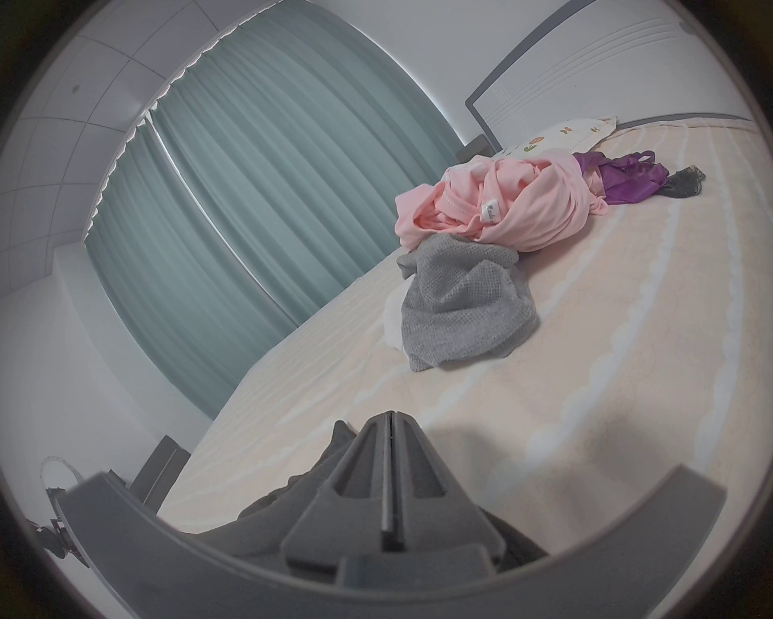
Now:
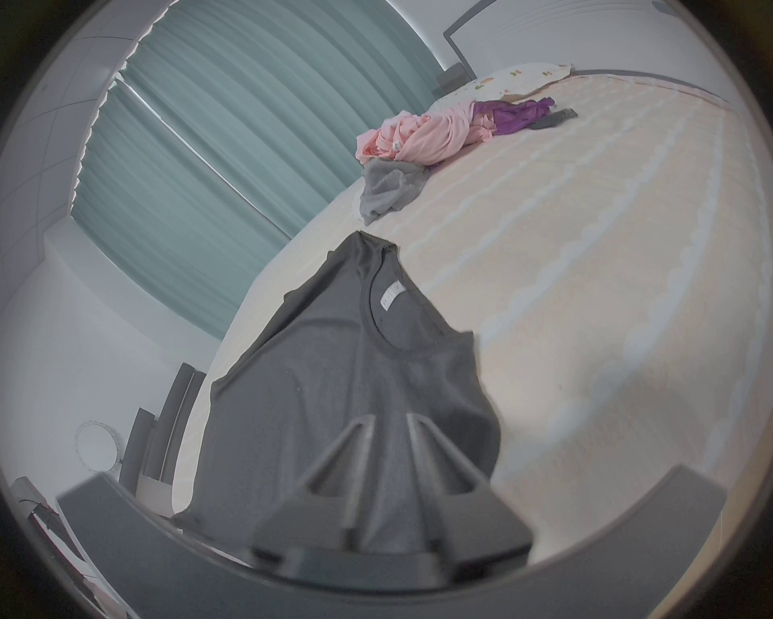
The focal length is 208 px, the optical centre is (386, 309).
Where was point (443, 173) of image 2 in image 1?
[569, 273]
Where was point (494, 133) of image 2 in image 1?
[607, 201]
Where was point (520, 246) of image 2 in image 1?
out of view
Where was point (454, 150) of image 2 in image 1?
[576, 228]
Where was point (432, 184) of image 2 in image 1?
[558, 297]
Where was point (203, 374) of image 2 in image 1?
[187, 453]
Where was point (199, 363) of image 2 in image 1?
[183, 440]
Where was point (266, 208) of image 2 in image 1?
[274, 287]
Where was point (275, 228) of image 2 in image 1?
[279, 310]
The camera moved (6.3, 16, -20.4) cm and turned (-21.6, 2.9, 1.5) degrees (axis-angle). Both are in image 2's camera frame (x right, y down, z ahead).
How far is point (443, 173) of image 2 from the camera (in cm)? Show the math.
Match in image 1: (569, 273)
Lens distortion: too large to triangulate
Estimated depth ~ 35.0 cm
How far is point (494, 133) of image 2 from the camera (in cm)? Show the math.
Match in image 1: (607, 201)
Lens distortion: too large to triangulate
Estimated depth ~ 32.8 cm
